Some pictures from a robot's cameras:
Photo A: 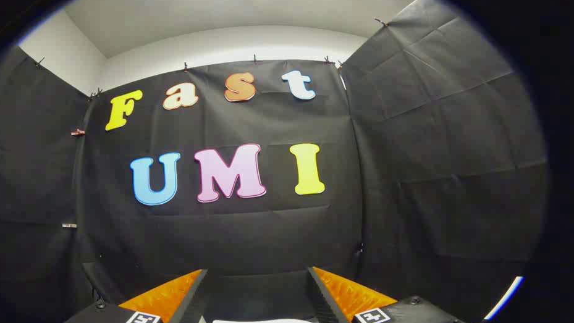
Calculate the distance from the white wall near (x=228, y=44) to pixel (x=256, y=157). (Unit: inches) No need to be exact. 56
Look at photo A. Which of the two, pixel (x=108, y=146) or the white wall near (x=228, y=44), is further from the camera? white wall near (x=228, y=44)
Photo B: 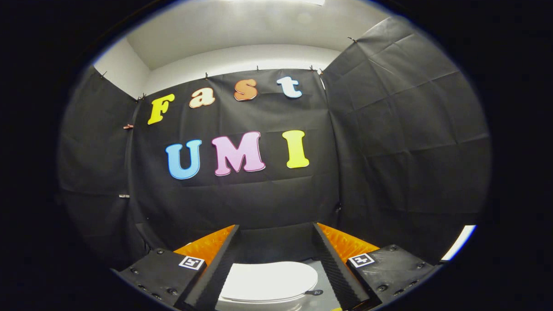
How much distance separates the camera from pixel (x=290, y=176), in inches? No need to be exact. 38
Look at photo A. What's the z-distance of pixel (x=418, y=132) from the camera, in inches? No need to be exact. 31
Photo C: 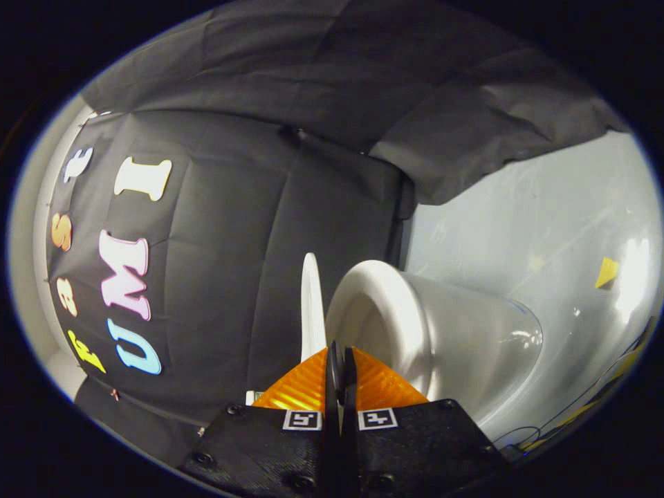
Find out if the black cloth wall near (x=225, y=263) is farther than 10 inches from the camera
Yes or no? yes
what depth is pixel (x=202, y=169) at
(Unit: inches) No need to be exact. 23
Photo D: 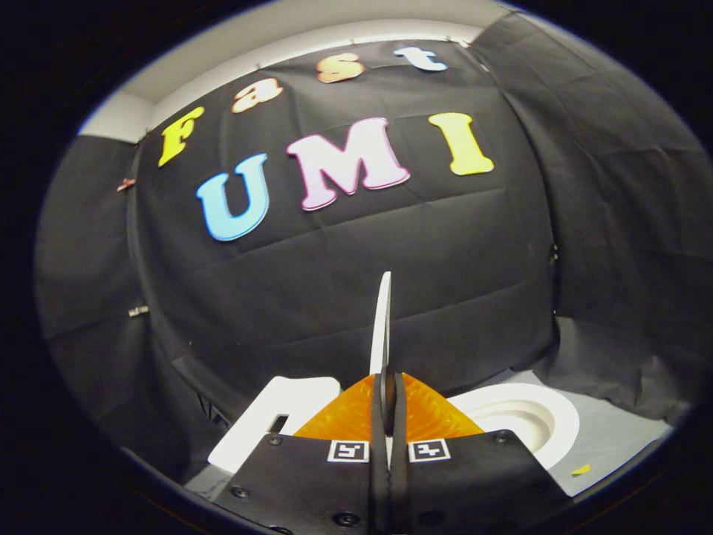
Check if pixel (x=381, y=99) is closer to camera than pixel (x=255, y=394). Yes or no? yes
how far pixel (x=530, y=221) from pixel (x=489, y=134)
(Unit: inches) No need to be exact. 15
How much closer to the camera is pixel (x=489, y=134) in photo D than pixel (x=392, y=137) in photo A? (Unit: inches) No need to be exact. 12
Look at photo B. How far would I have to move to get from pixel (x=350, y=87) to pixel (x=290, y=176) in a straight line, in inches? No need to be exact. 36
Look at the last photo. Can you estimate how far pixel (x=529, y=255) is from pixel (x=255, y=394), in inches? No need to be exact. 46
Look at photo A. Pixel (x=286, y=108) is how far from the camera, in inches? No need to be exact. 46
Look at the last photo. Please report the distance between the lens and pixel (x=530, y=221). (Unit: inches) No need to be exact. 26
